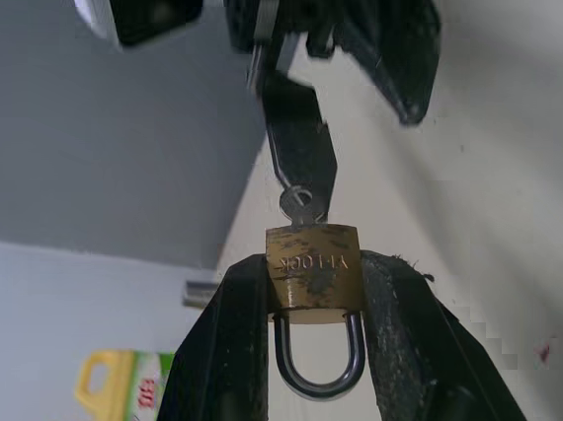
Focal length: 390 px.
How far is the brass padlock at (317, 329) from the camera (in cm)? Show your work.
True size: about 4.1 cm
Endpoints: (313, 224), (321, 399)
Size in pixels = sqrt((321 - 313)^2 + (399 - 224)^2) = 175 px
Depth = focal length * true size / size in pixels = 390 * 4.1 / 175 = 9.1 cm
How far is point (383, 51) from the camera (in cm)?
9.3
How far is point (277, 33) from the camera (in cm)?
14.3
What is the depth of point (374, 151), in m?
0.29
